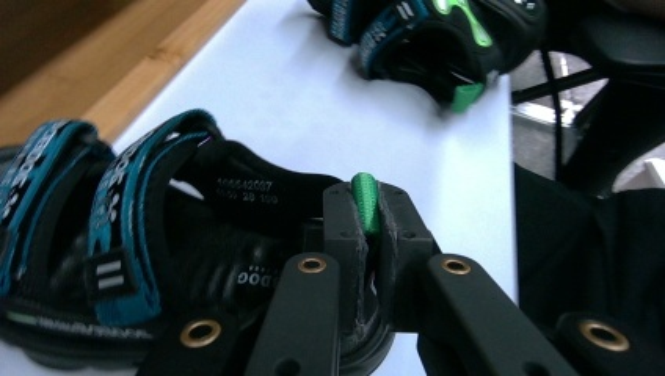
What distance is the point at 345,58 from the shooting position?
28.1 centimetres

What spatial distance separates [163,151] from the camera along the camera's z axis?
0.105 meters

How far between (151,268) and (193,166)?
0.051m

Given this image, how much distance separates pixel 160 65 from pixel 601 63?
38.8 centimetres

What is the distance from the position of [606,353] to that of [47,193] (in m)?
0.137

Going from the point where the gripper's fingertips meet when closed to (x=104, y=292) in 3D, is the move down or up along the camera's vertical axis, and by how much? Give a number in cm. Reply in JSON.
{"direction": "down", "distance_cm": 1.9}

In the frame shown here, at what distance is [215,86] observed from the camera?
0.243 metres

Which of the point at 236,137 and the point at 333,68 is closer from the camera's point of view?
the point at 236,137

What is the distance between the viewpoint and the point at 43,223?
9.6cm

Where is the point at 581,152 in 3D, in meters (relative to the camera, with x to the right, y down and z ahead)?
(0.323, -0.046, 0.439)

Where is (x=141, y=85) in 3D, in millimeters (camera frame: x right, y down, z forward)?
(-124, -67, 221)

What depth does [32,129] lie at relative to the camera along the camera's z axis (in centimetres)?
19.6

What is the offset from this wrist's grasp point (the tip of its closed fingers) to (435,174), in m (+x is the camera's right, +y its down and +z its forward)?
(0.058, -0.016, 0.111)

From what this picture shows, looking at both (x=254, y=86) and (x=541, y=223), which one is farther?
(x=541, y=223)

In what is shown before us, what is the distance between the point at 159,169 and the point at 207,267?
0.037 m

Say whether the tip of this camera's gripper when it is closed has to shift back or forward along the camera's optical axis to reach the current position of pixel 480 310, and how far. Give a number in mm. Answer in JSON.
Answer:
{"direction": "back", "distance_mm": 56}

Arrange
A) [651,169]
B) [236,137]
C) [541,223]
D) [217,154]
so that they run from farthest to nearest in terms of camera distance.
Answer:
[651,169]
[541,223]
[236,137]
[217,154]

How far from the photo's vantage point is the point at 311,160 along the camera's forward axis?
21.8 centimetres

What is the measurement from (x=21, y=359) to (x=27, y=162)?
9.3cm

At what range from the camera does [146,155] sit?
9.8 cm

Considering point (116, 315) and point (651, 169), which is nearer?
point (116, 315)

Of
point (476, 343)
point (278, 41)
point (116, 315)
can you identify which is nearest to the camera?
point (476, 343)

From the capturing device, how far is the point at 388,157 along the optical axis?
227 mm

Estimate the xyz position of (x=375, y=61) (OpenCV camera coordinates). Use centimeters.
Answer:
(3.1, -9.2, 24.8)

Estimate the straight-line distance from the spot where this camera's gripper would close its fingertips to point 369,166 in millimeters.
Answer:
110

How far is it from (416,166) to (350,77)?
0.095m

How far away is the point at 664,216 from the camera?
281 millimetres
